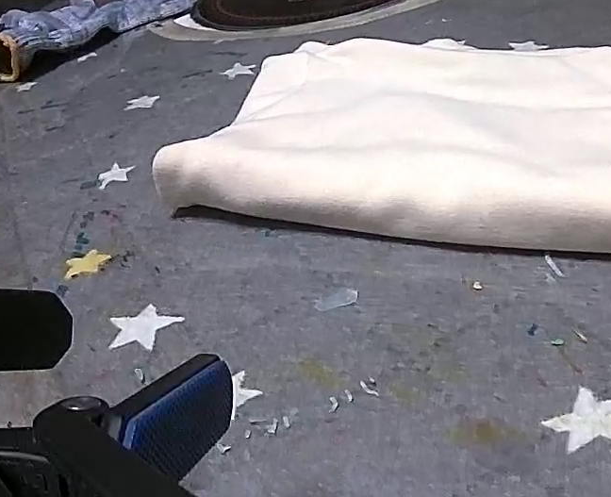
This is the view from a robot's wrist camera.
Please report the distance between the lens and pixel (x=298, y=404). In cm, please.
23.1 centimetres.
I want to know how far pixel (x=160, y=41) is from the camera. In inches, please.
21.4 inches.
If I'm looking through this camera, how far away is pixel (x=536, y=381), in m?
0.216 metres.
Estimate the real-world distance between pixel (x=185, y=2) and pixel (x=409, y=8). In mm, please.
224 millimetres.
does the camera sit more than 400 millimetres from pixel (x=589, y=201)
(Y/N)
N.
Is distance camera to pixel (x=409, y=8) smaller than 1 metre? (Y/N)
Y.
